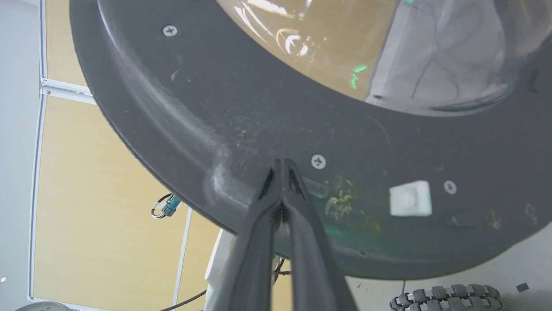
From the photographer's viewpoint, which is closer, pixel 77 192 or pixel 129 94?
pixel 129 94

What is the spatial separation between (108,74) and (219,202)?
0.287 feet

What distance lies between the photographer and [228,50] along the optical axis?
0.128m

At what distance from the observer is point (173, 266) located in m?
0.880

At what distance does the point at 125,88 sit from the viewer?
112mm

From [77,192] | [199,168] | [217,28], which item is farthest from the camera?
[77,192]

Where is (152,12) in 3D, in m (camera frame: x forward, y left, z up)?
(0.125, 0.071, 0.082)

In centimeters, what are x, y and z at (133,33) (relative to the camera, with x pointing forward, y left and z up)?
(11.8, 7.7, 6.6)

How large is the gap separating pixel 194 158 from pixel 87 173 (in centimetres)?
94.9

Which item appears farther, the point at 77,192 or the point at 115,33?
the point at 77,192

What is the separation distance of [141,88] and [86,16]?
0.060 meters

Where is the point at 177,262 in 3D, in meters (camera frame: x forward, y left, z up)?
(0.880, 0.390, -0.421)

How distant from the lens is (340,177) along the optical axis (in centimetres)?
11.3

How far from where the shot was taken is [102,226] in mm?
833

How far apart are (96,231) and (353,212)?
1.055 m

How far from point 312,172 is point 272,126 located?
3.2 cm

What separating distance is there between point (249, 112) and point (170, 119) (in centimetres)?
3.9

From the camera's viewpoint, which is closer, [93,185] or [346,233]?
[346,233]

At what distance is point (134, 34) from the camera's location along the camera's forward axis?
0.386 feet

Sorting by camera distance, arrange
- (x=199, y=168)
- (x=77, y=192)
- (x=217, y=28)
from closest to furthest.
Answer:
1. (x=199, y=168)
2. (x=217, y=28)
3. (x=77, y=192)

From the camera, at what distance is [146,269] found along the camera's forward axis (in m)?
0.871

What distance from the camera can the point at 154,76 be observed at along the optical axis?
113 mm

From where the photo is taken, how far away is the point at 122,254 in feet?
2.807
